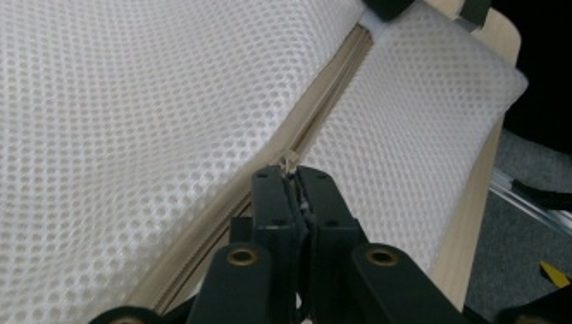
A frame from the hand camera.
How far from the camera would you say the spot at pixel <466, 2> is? 30.5 cm
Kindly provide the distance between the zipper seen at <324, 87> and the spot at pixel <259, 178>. 8.5 cm
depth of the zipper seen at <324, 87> 17.6 cm
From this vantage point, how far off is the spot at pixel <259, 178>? 10.5 cm
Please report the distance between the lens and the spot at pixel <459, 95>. 20.5 cm
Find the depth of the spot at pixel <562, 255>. 111.6 cm
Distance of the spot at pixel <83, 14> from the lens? 18.6 cm
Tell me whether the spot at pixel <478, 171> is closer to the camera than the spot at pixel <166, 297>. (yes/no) No
